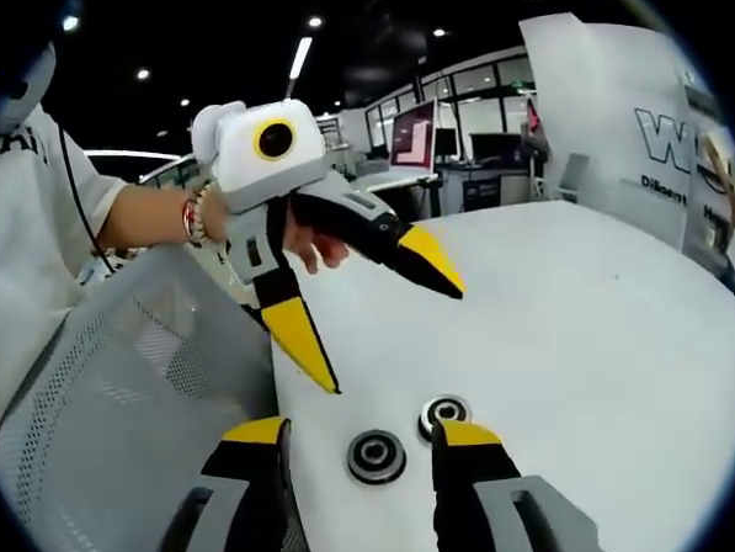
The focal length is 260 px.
**Question:** Let me know the depth of the wheels at (374, 455). Give it in metres. Return JSON.
**Answer:** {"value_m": 0.154}

**Question:** Let me know the depth of the surface at (368, 375). Give it in metres. Return JSON.
**Answer:** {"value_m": 0.250}

**Question:** Let me know the depth of the surface at (403, 407). Give it in metres. Return JSON.
**Answer:** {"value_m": 0.209}

**Question:** Let me know the depth of the surface at (541, 420). Give it in metres. Return JSON.
**Answer:** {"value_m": 0.163}

**Question:** Let me know the depth of the surface at (548, 293). Give it in metres. Return JSON.
**Answer:** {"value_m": 0.323}

